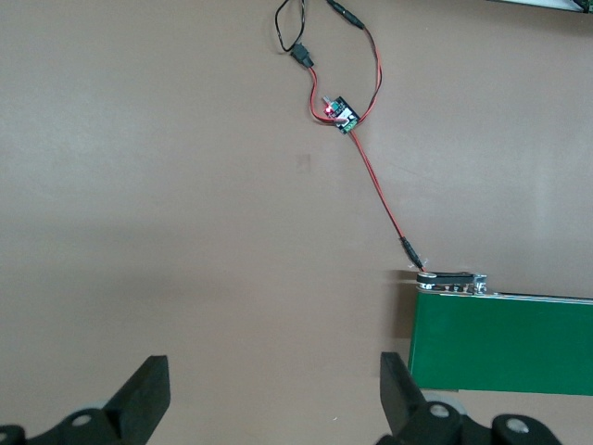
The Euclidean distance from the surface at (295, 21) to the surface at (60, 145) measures 40.3 centimetres.
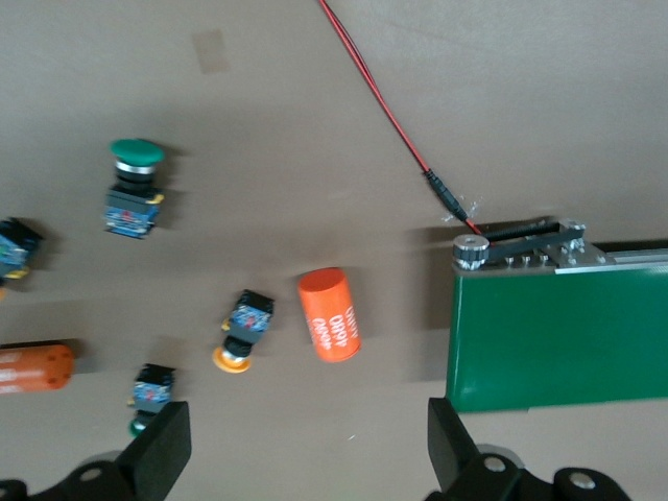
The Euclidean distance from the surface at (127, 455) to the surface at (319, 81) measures 29.1 centimetres.
